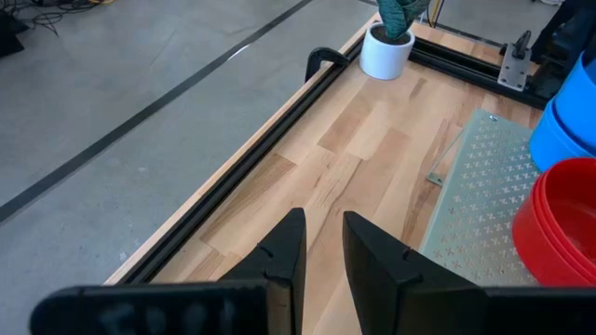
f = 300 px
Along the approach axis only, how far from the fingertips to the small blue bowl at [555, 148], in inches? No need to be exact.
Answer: 7 in
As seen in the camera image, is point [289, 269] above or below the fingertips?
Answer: Below
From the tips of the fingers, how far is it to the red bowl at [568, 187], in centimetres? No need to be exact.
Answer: 26 cm
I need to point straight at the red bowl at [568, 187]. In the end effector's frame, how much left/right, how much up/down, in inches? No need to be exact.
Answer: Right by 9 in, down by 2 in
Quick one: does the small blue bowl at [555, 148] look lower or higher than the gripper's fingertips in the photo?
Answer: Higher
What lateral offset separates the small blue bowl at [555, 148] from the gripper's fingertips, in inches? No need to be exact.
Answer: Right by 9 in
